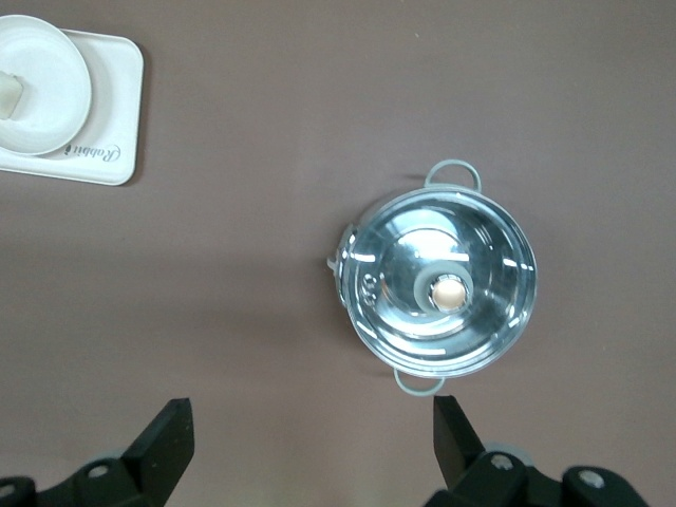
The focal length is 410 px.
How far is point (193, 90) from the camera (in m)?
0.616
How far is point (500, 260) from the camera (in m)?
0.550
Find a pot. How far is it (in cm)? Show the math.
Location: (435, 271)
Opposite edges: (358, 333), (518, 227)
Span in pixels = sqrt((518 - 358)^2 + (333 - 227)^2) = 192 px
True span ≈ 24.2 cm
Distance from the camera = focal length * true span / span in pixels = 410 * 24.2 / 192 = 51.7 cm
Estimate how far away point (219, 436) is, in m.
0.677
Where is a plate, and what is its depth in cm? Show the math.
Location: (38, 53)
Opposite edges: (45, 22), (45, 152)
Span in pixels = 152 - 22 = 130 px
True span ≈ 18.9 cm
Distance from the camera = focal length * true span / span in pixels = 410 * 18.9 / 130 = 59.6 cm
